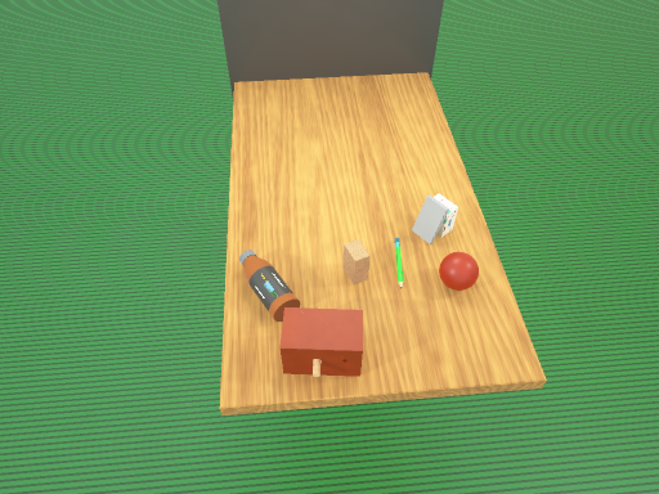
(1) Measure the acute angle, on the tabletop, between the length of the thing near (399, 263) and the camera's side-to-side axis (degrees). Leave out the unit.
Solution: 89
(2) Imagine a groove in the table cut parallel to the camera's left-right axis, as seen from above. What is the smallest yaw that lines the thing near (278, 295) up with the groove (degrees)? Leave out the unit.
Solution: 56
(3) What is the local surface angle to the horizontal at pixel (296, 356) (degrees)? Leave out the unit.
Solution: 90
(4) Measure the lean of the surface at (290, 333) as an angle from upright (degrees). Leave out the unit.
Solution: 90
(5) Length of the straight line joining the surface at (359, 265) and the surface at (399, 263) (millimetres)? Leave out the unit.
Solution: 95
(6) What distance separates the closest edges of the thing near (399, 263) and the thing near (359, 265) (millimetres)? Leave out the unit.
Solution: 52
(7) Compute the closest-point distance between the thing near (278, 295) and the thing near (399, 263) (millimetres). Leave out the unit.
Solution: 179
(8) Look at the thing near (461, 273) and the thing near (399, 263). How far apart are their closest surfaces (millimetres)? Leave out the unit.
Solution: 63
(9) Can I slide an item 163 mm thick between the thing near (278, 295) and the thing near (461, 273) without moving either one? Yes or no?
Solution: yes
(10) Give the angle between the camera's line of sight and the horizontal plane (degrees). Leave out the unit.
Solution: 49
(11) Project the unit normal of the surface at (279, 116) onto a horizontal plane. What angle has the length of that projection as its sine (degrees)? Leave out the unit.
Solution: 0
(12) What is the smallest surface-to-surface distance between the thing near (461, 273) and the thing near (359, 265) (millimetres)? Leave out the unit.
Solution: 121
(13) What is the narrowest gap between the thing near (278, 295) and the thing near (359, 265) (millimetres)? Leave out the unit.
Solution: 107
